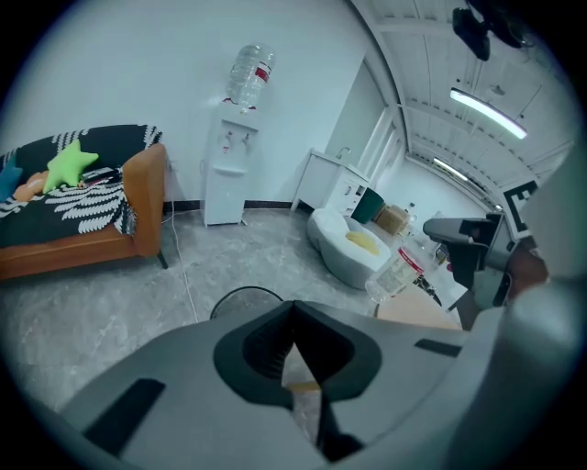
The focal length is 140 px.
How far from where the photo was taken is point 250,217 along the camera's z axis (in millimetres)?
1291

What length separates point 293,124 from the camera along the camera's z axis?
1106mm

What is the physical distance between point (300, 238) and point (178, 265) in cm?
98.1

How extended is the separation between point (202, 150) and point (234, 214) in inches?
21.58

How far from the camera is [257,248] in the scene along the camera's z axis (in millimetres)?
961

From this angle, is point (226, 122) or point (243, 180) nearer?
point (226, 122)

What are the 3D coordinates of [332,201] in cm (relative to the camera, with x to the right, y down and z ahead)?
(46.9, -36.4, 148.5)

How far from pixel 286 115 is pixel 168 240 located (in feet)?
4.46

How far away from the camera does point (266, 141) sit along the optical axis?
107.9cm

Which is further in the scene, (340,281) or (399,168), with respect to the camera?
(399,168)

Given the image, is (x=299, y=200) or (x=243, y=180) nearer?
(x=243, y=180)

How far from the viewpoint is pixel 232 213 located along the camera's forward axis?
1018 millimetres

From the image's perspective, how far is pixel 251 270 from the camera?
2.580ft

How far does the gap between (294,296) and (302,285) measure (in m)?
0.11

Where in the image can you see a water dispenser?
(228, 173)

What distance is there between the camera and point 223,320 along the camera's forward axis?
0.235ft

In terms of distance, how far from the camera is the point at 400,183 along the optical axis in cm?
412.9

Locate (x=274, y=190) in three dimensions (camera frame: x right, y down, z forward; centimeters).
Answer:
(-17.8, -48.5, 148.9)
